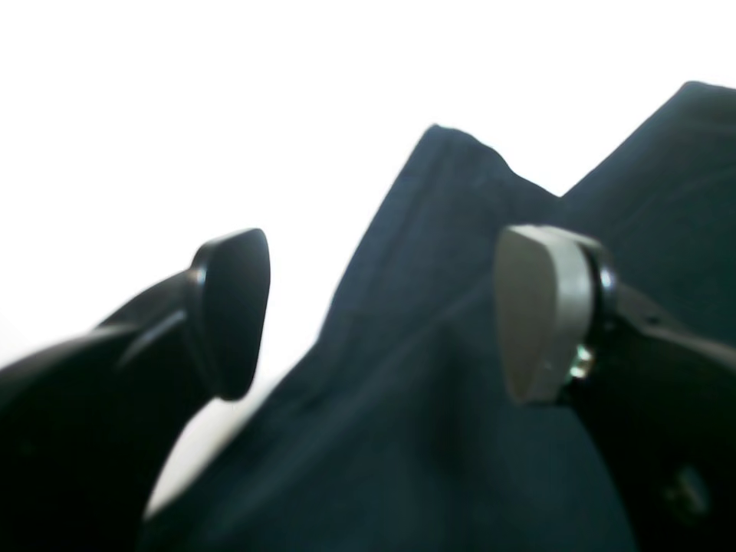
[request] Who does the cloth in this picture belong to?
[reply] I can't tell who owns it from the photo.
[request] Quick one: depth of the spot at x=306, y=216? Report lengths in inches. Number only.
[reply] 7.2
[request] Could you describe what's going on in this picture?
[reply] Two blurry gripper fingers reach in from the left and right sides. Between and behind them, a dark piece of fabric lies against a bright white background.
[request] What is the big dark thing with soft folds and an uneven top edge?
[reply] It's a piece of dark navy or blackish fabric, possibly a garment.
[request] Is the separation between the spot at x=662, y=250 and the camera under 20 inches?
[reply] Yes
[request] How much distance separates the camera from the spot at x=308, y=139? Report lengths in inches. Number only.
[reply] 7.5
[request] The t-shirt at x=694, y=231 closer than 11 inches to the lens?
[reply] Yes
